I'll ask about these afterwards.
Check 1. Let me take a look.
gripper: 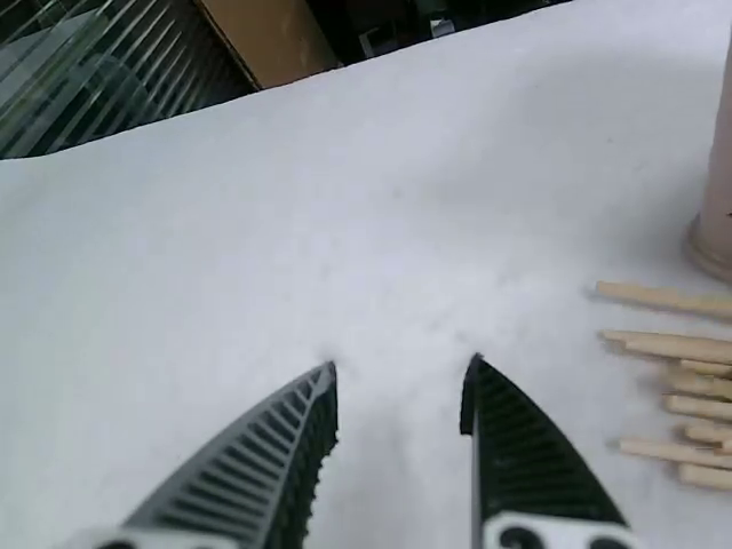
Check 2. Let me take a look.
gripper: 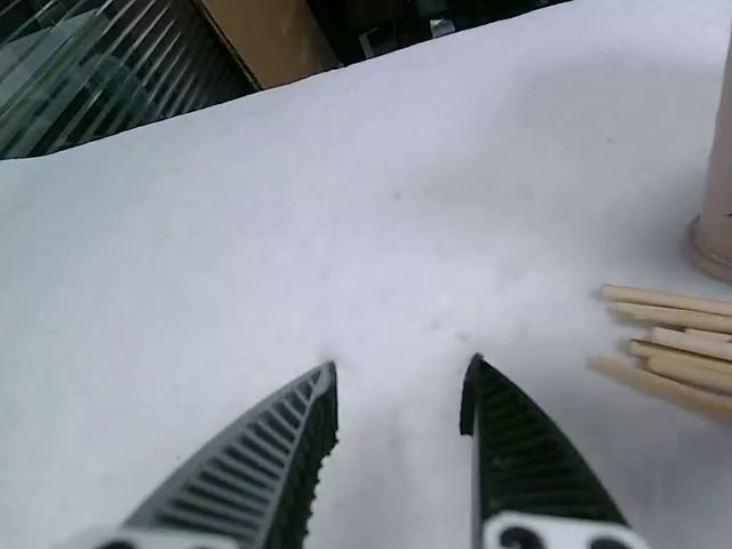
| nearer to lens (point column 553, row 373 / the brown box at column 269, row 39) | point column 553, row 373 |
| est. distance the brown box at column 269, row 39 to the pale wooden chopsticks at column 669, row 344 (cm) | 94.5 |
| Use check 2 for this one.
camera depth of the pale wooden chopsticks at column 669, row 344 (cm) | 17.6 |
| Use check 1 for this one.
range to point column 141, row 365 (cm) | 28.0 |
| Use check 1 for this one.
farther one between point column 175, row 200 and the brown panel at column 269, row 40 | brown panel at column 269, row 40 |
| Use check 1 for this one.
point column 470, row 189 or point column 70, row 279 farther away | point column 70, row 279 |
